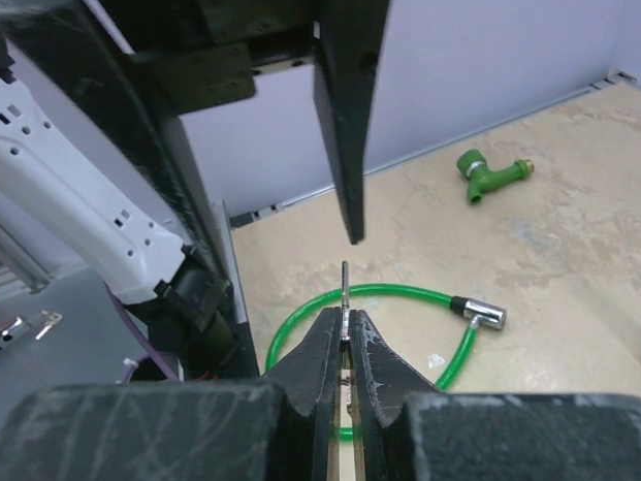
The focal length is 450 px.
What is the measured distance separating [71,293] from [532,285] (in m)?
0.632

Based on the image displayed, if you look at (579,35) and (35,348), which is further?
(579,35)

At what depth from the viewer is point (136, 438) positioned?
32 millimetres

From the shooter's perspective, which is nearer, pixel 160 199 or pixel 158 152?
pixel 158 152

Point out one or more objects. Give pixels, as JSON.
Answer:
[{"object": "key", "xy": [345, 285]}]

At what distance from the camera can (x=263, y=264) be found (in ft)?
2.057

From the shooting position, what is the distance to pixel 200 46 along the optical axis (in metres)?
0.165

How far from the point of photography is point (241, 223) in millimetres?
738

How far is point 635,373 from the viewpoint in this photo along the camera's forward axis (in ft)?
1.276

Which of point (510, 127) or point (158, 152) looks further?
point (510, 127)

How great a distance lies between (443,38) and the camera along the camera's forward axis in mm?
673

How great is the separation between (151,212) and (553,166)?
2.007 ft

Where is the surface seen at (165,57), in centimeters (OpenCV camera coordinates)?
(-5.5, -6.5, 16.3)

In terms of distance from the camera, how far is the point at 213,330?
47.4cm

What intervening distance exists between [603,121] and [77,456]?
80.1 cm

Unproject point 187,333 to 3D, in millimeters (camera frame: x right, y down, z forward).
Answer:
(-126, 89, 437)

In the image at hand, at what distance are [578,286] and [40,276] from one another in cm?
74.4

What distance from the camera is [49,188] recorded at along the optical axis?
0.346 meters
